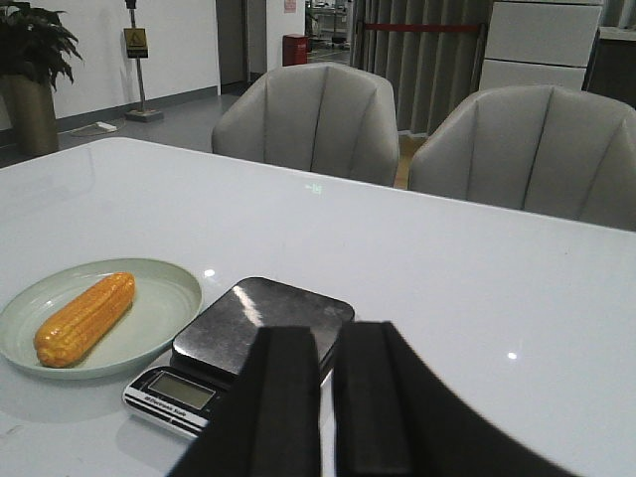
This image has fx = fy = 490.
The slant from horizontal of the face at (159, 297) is 3°.
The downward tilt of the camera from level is 27°.
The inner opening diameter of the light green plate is 19.2 cm.
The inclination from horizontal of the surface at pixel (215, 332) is 1°.
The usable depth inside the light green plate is 2.2 cm.
